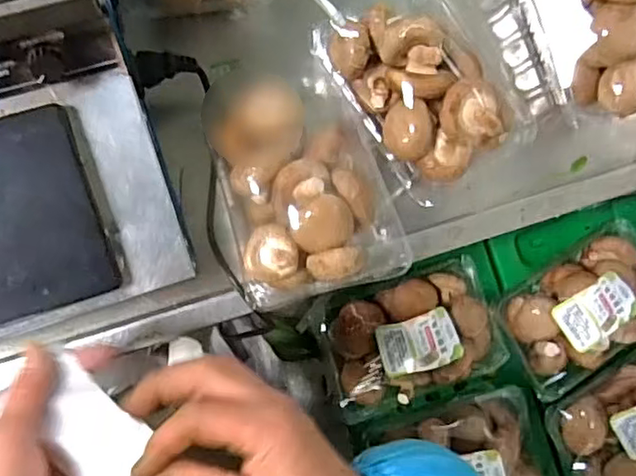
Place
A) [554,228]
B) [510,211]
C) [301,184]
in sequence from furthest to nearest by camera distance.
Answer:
[554,228], [510,211], [301,184]

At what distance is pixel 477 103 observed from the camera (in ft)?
1.588

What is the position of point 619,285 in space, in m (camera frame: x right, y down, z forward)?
(0.302, 0.048, 0.618)

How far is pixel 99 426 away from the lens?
0.355 meters

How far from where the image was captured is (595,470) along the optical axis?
2.142ft

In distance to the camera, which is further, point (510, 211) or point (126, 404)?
point (510, 211)

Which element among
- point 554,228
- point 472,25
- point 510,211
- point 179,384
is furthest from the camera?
point 554,228

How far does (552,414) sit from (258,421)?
44.4 cm

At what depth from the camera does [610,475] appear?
64.3cm

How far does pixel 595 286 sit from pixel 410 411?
22.4 cm

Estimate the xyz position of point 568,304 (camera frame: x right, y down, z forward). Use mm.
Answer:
(251, 67, 616)

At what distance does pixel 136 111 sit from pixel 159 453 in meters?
0.223

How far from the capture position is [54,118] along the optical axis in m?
0.385

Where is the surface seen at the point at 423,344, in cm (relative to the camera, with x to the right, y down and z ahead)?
(9.8, 9.9, 56.8)

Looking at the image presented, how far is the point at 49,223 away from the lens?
38.6 centimetres

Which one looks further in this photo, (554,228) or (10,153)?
(554,228)

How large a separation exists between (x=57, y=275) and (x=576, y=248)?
0.535m

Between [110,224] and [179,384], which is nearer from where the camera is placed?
[179,384]

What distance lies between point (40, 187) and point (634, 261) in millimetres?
581

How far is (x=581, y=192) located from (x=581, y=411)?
23.9 centimetres

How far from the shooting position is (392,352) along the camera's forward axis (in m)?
0.569

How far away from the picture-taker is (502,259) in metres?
0.681

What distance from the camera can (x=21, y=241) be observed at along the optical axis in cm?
38.5
